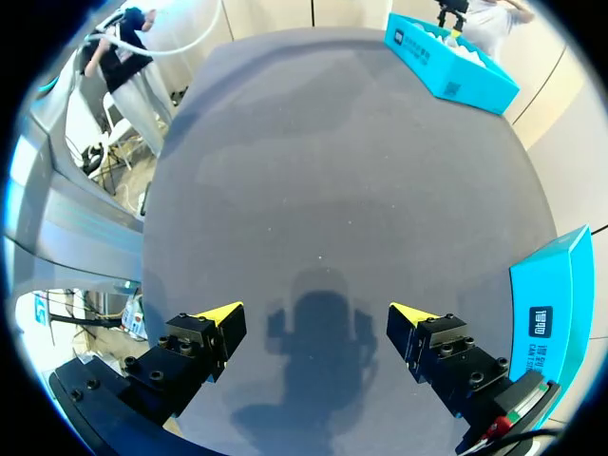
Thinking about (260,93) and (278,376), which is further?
(260,93)

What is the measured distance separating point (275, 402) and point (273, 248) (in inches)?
8.56

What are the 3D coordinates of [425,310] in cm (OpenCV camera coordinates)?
(14.3, 10.2, 22.4)

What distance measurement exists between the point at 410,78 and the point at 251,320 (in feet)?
2.032

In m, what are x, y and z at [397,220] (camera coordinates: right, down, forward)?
(0.109, -0.017, 0.257)

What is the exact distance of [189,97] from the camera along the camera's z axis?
364mm

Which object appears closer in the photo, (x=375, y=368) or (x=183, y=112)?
(x=375, y=368)

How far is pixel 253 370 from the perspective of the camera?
20.9 centimetres

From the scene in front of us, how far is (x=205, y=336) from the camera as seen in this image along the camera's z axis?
0.064m

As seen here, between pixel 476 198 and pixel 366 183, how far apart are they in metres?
0.209

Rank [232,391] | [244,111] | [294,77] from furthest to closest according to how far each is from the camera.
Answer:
[294,77], [244,111], [232,391]

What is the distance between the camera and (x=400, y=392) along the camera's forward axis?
0.632ft

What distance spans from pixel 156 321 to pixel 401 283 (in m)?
0.378

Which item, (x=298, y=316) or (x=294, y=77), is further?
(x=294, y=77)

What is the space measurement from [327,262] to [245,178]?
17.4 cm

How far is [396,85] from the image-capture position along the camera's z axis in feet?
1.127

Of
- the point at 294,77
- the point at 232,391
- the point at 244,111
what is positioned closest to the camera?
the point at 232,391

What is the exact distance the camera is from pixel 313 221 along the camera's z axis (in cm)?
25.9

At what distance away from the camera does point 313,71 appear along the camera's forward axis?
359 mm

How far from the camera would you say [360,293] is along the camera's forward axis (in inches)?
9.21

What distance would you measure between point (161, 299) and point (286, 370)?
0.726 feet

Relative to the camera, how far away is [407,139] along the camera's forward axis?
0.295m

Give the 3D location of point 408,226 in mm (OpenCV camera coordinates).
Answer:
(124, -10, 254)
